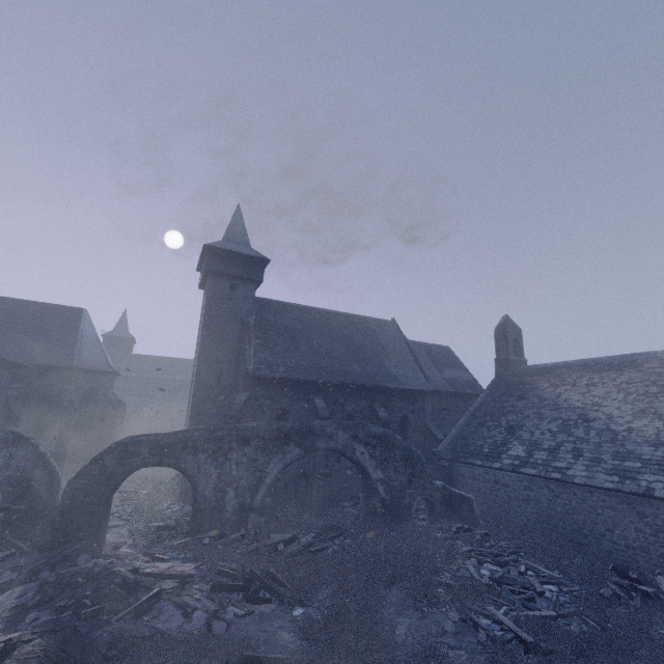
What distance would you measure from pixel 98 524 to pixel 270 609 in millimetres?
7299

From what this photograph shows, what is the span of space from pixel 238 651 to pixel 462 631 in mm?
5545

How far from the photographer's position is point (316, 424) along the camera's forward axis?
15.4m

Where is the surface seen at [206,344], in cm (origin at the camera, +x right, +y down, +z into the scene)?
(-767, 80, 2038)

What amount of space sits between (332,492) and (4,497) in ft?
47.1

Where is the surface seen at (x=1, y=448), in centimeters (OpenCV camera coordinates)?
(-1205, 426, 1211)

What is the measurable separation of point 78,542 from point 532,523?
1859 cm

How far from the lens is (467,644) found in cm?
781

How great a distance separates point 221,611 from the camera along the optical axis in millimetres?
8703

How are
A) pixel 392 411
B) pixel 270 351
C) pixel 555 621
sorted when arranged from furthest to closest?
1. pixel 392 411
2. pixel 270 351
3. pixel 555 621

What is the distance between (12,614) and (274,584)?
6292mm

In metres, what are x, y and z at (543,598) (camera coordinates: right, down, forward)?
(6.45, 8.13, 10.14)

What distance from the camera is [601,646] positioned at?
7438mm

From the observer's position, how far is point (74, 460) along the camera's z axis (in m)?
21.5

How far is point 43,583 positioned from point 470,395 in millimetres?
25578

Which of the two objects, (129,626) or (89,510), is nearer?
(129,626)

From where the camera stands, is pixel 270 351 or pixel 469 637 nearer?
pixel 469 637

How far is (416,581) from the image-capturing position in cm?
1018

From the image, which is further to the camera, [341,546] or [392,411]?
[392,411]

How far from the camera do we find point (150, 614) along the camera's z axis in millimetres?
7848

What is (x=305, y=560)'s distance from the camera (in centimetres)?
1133

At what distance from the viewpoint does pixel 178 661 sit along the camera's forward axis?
6.57 m

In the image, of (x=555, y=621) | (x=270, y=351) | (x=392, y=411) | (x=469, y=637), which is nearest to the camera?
(x=469, y=637)
